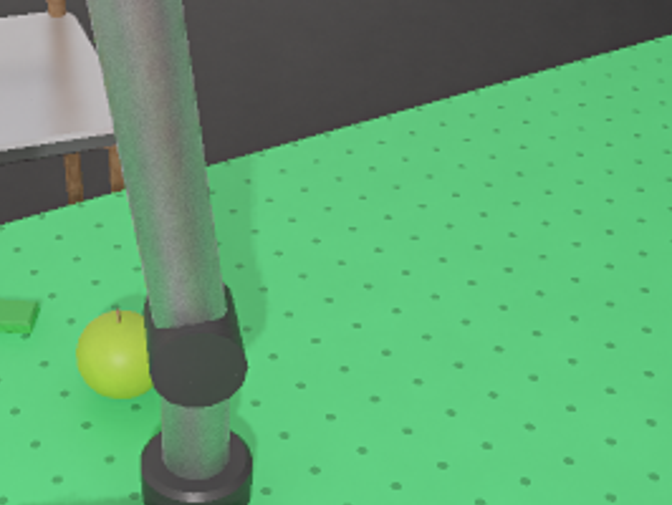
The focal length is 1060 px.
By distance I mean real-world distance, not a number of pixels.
dist the spot at pixel <170, 354> to the spot at pixel <544, 51>:
238.7 centimetres
the spot at pixel <349, 470> z-depth:
69.9 centimetres
distance camera to the spot at pixel <188, 258>:
54.2 centimetres
distance from the spot at pixel <610, 475> to the spot at pixel <251, 291>:
31.2 centimetres
camera-to-spot at pixel <251, 291> distance:
85.9 centimetres
the spot at pixel <544, 51> camera range:
280.7 centimetres
camera range to the spot at pixel <610, 475>:
71.5 centimetres
estimated 3D distance, the spot at pixel <349, 470> to the spot at pixel <188, 258>:
22.9 centimetres
